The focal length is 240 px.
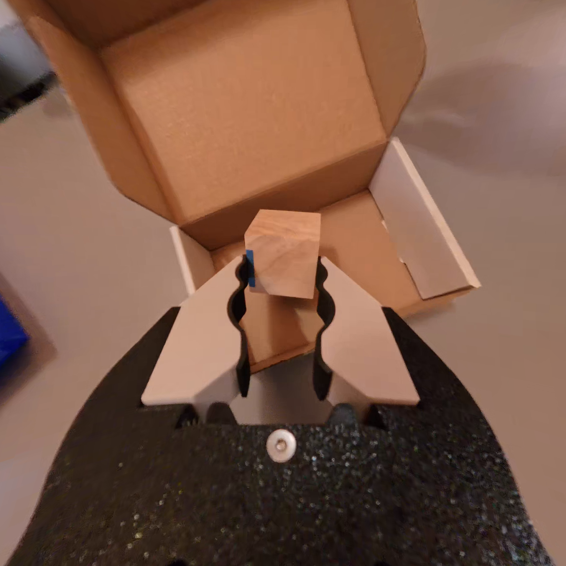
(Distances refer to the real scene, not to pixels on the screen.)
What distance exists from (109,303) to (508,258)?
1.075ft

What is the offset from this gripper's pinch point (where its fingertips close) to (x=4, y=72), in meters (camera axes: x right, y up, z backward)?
(-0.309, 0.219, -0.110)

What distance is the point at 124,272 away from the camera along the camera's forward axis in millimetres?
213

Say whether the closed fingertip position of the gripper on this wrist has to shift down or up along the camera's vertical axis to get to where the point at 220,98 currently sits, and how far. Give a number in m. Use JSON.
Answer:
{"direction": "up", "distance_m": 0.096}

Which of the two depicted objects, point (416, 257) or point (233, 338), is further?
point (416, 257)

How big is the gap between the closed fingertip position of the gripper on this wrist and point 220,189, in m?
0.06

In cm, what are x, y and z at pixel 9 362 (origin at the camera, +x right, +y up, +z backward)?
(-24.2, -7.0, -21.0)

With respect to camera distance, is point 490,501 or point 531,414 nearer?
point 490,501

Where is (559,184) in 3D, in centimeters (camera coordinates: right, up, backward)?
(21.6, 7.7, -18.5)

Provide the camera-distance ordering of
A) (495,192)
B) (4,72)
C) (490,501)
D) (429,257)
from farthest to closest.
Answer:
(4,72), (495,192), (429,257), (490,501)

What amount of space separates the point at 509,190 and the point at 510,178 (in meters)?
0.01

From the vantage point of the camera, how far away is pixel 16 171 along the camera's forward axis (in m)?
0.24

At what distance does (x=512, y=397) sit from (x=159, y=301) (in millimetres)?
277

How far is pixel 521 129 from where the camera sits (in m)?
0.20

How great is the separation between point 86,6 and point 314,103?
121 millimetres

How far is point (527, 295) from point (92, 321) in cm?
35.1

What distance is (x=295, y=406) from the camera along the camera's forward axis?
180mm

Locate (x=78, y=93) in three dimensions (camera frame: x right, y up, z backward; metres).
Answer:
(-0.095, 0.088, -0.111)

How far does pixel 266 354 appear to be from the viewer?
189 millimetres

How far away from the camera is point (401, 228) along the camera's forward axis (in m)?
0.17

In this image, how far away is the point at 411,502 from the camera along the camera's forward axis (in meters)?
0.04

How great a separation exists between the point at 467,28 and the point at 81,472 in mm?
380

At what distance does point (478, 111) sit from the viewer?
0.663ft

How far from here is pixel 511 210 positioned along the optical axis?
186 mm

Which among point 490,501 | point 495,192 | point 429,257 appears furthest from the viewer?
point 495,192

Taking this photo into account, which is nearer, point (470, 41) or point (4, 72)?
point (470, 41)

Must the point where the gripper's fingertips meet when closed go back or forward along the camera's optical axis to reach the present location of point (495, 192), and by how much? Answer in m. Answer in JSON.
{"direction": "forward", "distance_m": 0.037}
